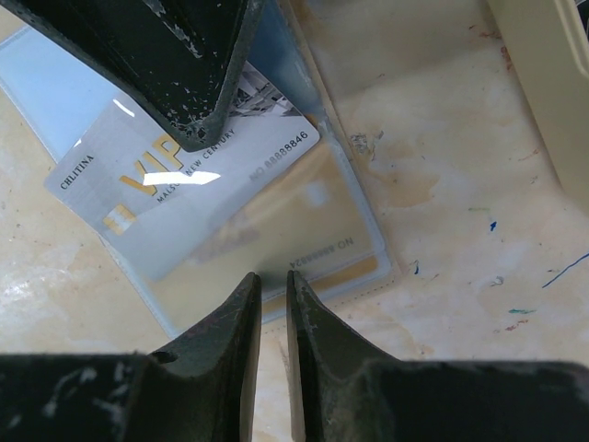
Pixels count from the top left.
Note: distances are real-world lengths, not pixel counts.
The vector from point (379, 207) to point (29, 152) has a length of 13.8 cm.
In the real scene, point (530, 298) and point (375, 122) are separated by 10.2 cm, point to point.
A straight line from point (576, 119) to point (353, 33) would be 7.2 cm long.
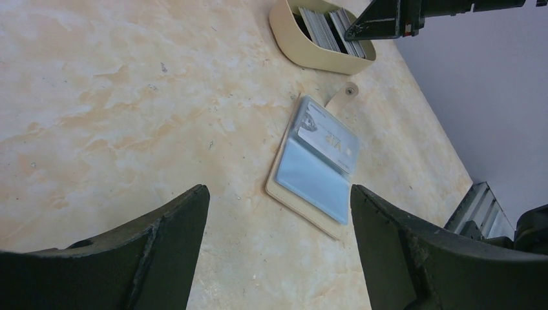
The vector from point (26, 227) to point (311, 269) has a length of 21.4 cm.
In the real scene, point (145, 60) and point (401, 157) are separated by 39.6 cm, point to point.
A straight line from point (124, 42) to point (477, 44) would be 71.3 cm long.
